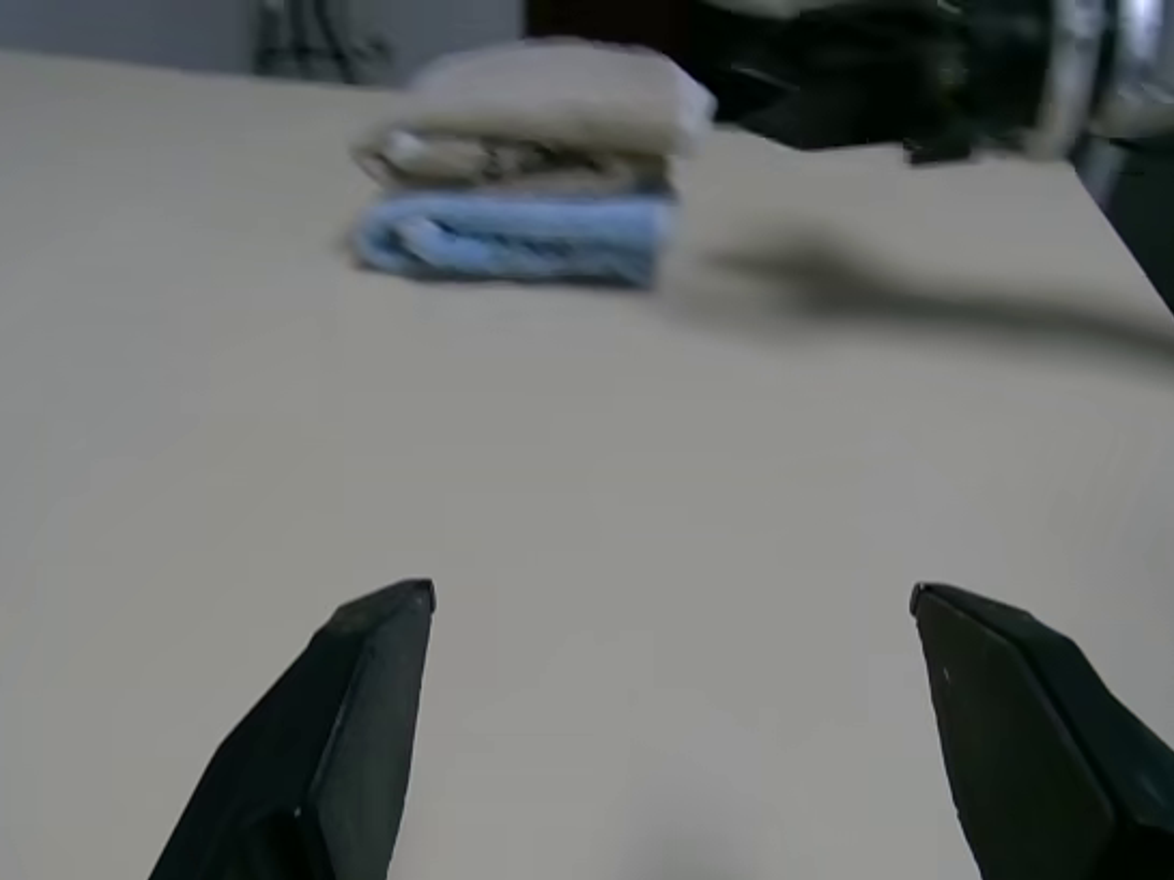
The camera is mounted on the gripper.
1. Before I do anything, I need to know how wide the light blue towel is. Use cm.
4.2 centimeters
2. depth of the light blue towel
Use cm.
42.5 centimeters
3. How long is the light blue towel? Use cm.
15.8 centimeters
